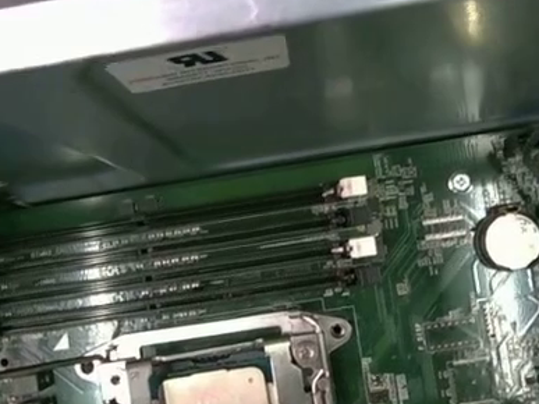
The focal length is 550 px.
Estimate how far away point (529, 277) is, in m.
0.204
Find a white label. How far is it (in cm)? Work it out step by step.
Position in the image: (224, 60)
Edge pixels: (118, 79), (287, 49)
Span in pixels = √((287 − 118)² + (79 − 49)²) = 172 px
Physical span ≈ 3.0 cm
Depth = focal length × physical span / span in pixels = 550 × 3.0 / 172 = 9.6 cm
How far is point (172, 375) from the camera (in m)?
0.202
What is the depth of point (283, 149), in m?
0.191
